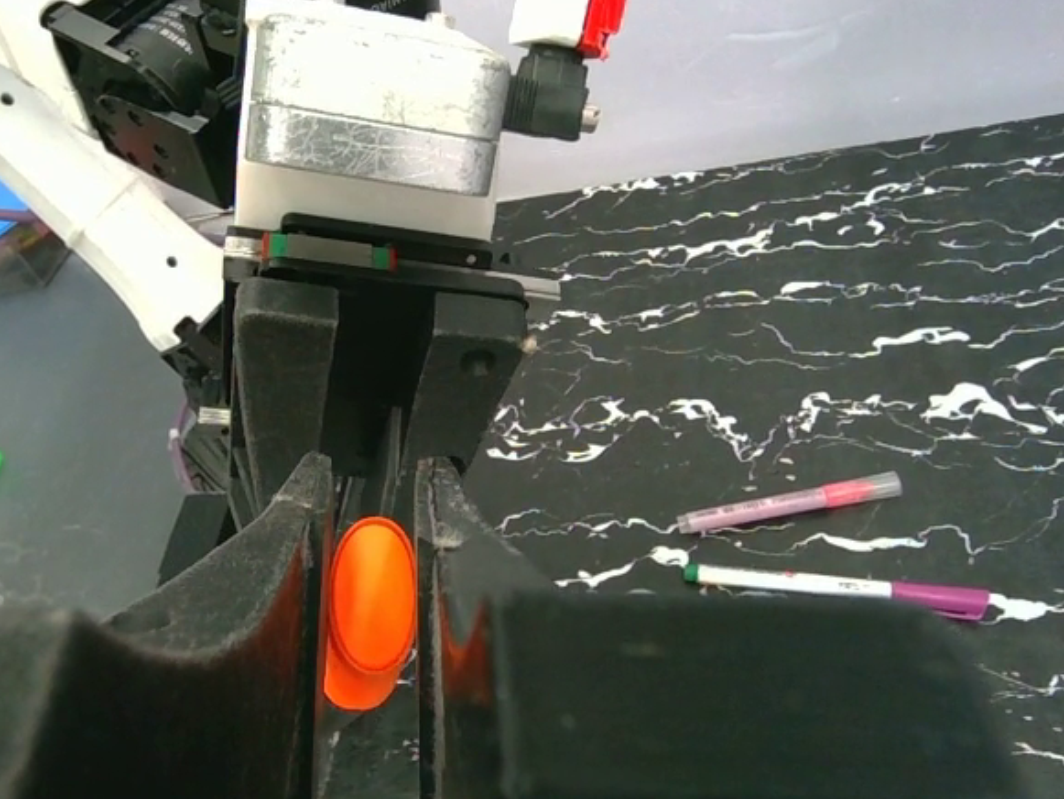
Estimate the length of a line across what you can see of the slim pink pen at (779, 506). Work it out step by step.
Real size ≈ 12.0 cm
Edge pixels: (678, 527), (899, 483)
Size in pixels = √((899 − 678)² + (527 − 483)²) = 225 px
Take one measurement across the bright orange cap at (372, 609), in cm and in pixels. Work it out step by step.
Real size ≈ 3.1 cm
Edge pixels: (366, 709), (378, 517)
Size in pixels = √((378 − 366)² + (709 − 517)²) = 192 px
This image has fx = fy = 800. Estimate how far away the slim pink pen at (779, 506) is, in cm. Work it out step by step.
Depth = focal length × real size / size in pixels = 800 × 12.0 / 225 = 42.7 cm
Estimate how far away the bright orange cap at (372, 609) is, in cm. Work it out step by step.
Depth = focal length × real size / size in pixels = 800 × 3.1 / 192 = 12.9 cm
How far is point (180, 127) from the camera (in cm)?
25.6
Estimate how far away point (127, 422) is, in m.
0.67
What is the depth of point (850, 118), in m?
0.63
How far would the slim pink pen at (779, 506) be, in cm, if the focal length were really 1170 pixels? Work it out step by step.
Depth = focal length × real size / size in pixels = 1170 × 12.0 / 225 = 62.4 cm
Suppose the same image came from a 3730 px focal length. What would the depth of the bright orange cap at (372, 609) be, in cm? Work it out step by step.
Depth = focal length × real size / size in pixels = 3730 × 3.1 / 192 = 60.2 cm
